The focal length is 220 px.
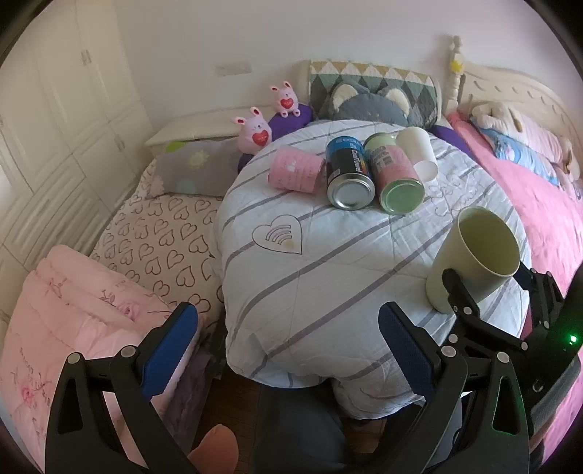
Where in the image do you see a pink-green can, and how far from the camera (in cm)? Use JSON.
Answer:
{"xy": [395, 179], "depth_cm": 25.0}

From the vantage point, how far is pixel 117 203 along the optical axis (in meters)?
1.415

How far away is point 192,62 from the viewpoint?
1.057m

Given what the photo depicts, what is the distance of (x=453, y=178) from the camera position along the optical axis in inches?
13.02

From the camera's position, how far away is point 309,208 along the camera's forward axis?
12.16 inches

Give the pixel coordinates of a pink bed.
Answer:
(539, 204)

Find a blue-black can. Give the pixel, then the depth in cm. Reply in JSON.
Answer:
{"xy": [350, 171], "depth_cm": 26.0}

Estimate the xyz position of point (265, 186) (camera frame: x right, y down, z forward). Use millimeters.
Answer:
(-33, -85, 347)

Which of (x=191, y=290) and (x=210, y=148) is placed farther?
(x=210, y=148)

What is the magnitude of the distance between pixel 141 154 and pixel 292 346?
2004mm

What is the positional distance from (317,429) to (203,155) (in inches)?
44.72

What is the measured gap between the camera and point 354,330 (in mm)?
201

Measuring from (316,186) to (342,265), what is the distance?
0.120 meters

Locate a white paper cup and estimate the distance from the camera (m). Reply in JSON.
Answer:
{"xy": [419, 153], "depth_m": 0.300}

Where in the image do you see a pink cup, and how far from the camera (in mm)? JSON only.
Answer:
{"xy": [295, 173], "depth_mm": 296}

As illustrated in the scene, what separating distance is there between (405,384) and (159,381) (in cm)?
21.9

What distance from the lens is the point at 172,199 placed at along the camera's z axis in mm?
1055

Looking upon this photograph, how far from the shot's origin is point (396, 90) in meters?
0.773

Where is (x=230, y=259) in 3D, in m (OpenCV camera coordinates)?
(-0.072, 0.024, 0.279)

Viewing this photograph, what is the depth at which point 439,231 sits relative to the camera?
0.857ft

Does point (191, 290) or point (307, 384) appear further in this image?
point (191, 290)

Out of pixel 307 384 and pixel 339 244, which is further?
pixel 307 384
